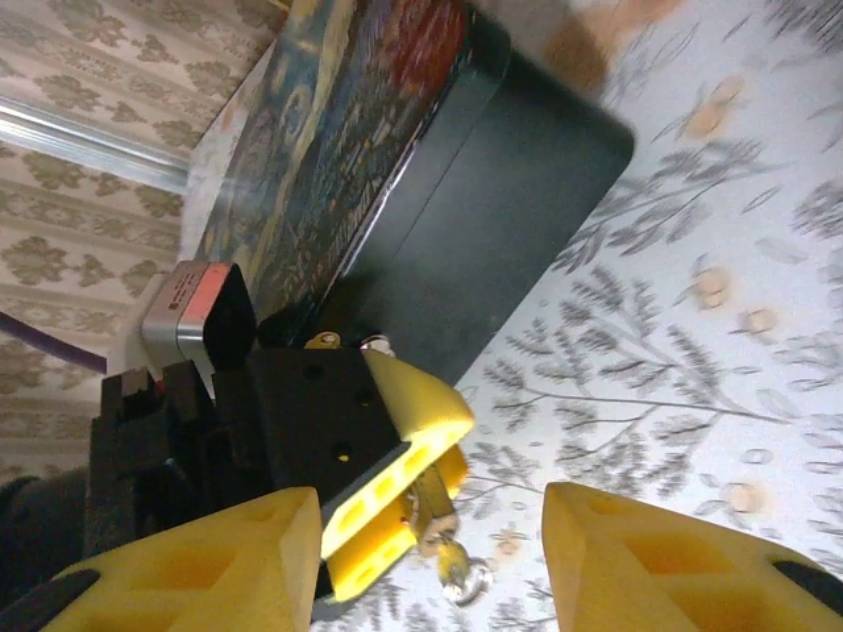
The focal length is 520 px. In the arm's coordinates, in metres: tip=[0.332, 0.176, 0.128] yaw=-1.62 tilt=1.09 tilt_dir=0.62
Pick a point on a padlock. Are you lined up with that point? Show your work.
Padlock: pixel (432, 516)
Where the gripper would land if lowered straight down: (705, 497)
Offset right in the picture ~ -0.045 m
Offset up in the picture ~ -0.003 m
Picture right, in the arm's axes = (cos(yaw), sin(yaw)) = (cos(-1.62), sin(-1.62)) = (-0.049, -0.999)
Picture up, in the arm's axes = (-sin(yaw), cos(yaw)) = (0.999, -0.049)
Move = offset right * picture right + offset up * picture up = -0.045 * (-0.049, -0.999) + (-0.003) * (0.999, -0.049) = (-0.001, 0.045) m
New position = tip + move = (0.332, 0.176) + (-0.001, 0.045) = (0.331, 0.221) m
Length of the move = sqrt((-0.001)**2 + 0.045**2) = 0.045 m
Lined up (within 0.02 m)? 0.045 >= 0.02, so no
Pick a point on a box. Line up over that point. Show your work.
Box: pixel (527, 171)
Where the gripper would land if lowered straight down: (705, 497)
Offset right in the picture ~ -0.012 m
Offset up in the picture ~ 0.102 m
Picture right, in the arm's axes = (cos(yaw), sin(yaw)) = (cos(-1.62), sin(-1.62)) = (-0.049, -0.999)
Picture up, in the arm's axes = (-sin(yaw), cos(yaw)) = (0.999, -0.049)
Move = offset right * picture right + offset up * picture up = -0.012 * (-0.049, -0.999) + 0.102 * (0.999, -0.049) = (0.102, 0.007) m
New position = tip + move = (0.332, 0.176) + (0.102, 0.007) = (0.434, 0.183) m
Length of the move = sqrt(0.102**2 + 0.007**2) = 0.102 m
Lined up already (within 0.02 m)? 0.102 >= 0.02, so no
